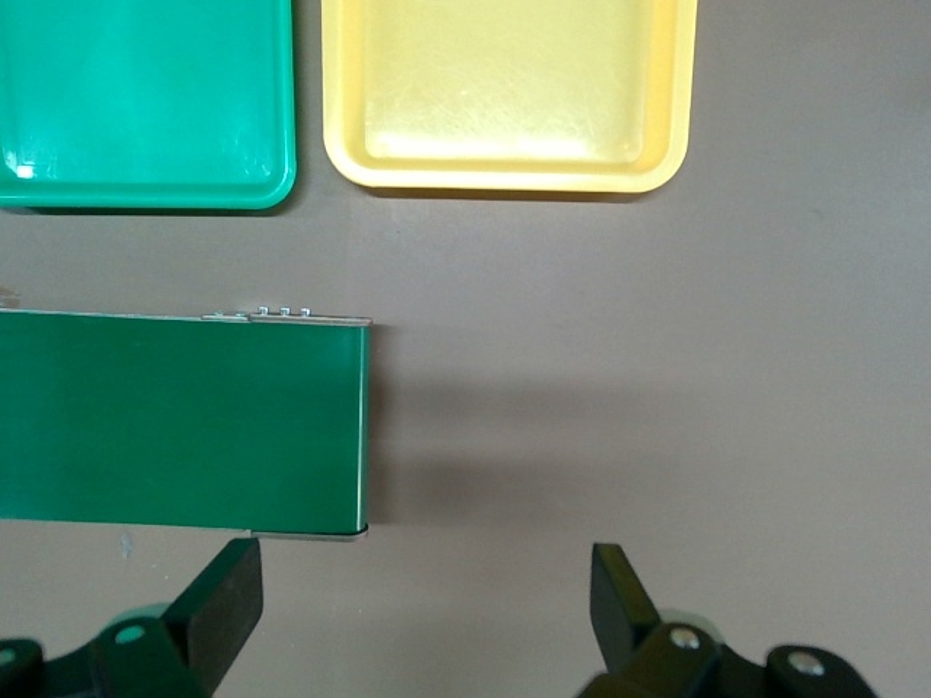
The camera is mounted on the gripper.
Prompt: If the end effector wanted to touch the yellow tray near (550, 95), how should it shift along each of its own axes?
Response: 7.6 cm right, then 22.3 cm up, then 29.0 cm forward

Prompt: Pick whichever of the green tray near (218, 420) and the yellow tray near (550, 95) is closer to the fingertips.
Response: green tray

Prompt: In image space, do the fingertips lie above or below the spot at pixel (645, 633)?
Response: above

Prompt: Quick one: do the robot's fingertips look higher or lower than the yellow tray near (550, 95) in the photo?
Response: lower

